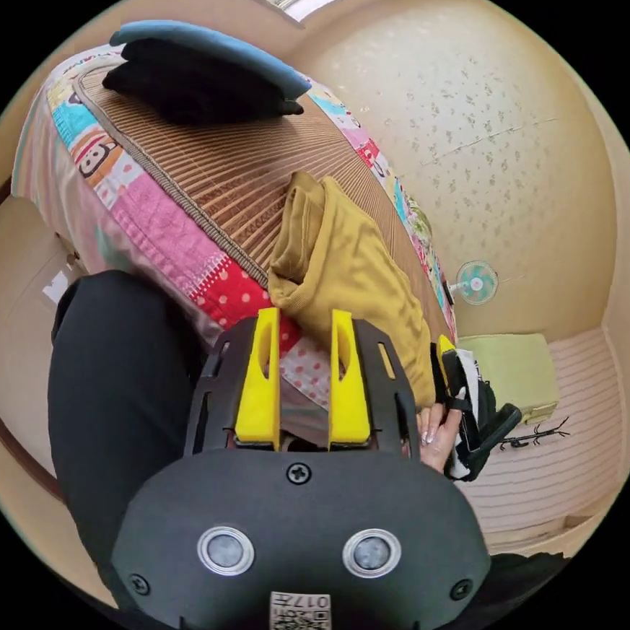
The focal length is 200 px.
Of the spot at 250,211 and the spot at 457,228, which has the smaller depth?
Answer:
spot at 250,211
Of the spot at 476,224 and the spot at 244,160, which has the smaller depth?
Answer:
spot at 244,160
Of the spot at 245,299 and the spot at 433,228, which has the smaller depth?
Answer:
spot at 245,299
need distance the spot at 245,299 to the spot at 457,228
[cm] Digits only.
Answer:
185.3
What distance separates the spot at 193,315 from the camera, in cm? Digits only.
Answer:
17.0
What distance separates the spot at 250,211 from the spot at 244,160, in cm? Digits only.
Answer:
8.9
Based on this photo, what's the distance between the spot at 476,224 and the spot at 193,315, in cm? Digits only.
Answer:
196.0
